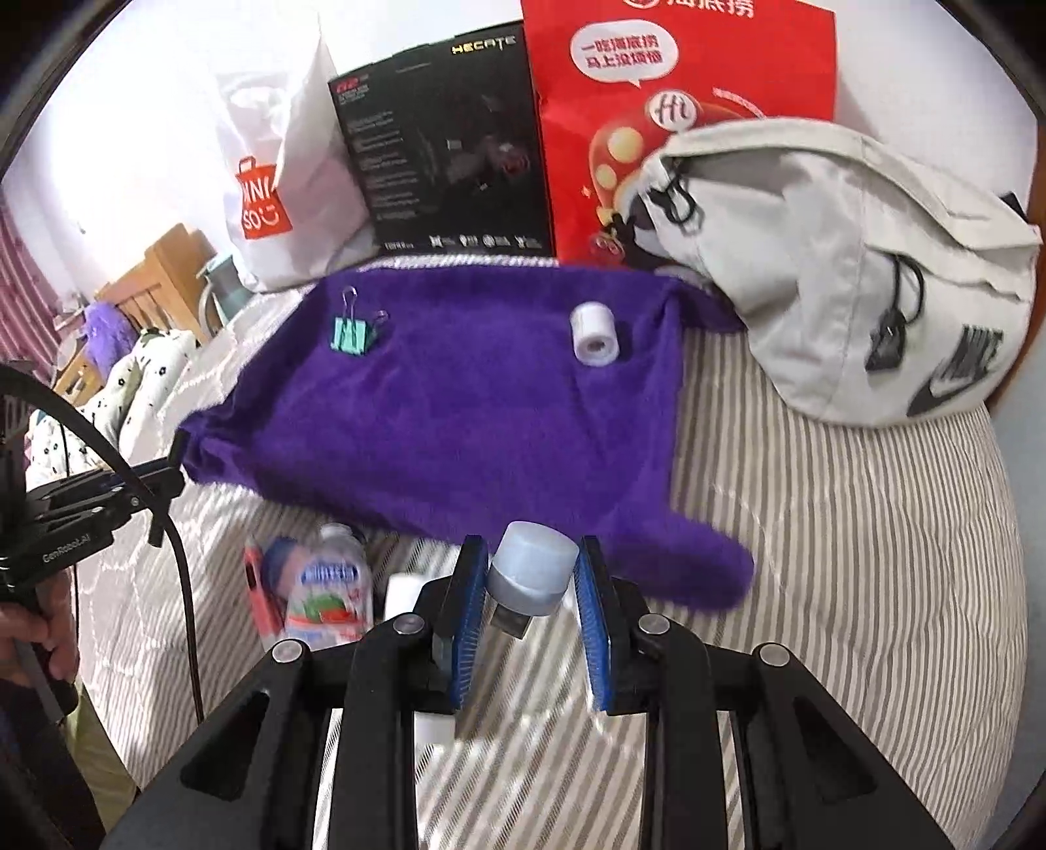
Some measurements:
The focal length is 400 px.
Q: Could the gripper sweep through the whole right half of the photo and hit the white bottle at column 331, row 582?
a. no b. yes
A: a.
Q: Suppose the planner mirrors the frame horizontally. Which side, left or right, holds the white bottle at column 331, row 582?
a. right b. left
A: a.
